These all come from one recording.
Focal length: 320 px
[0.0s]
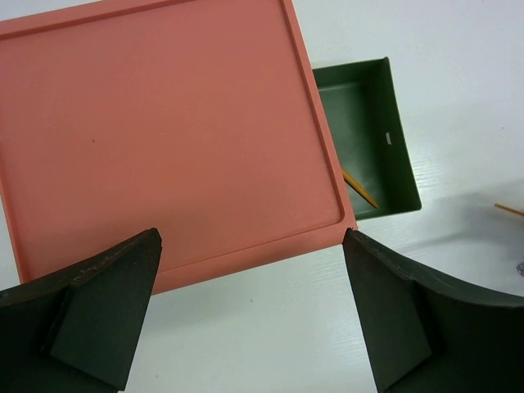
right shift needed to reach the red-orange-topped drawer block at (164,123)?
No
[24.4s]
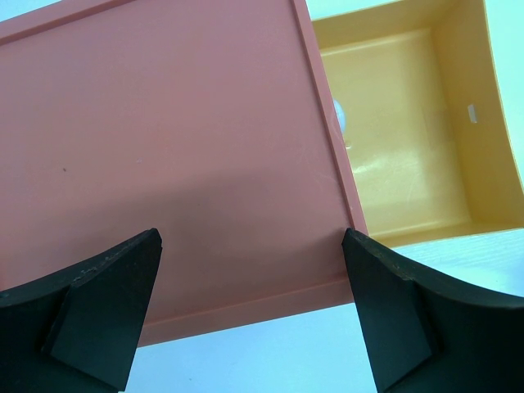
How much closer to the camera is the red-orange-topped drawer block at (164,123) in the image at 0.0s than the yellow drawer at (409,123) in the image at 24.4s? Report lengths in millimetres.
99
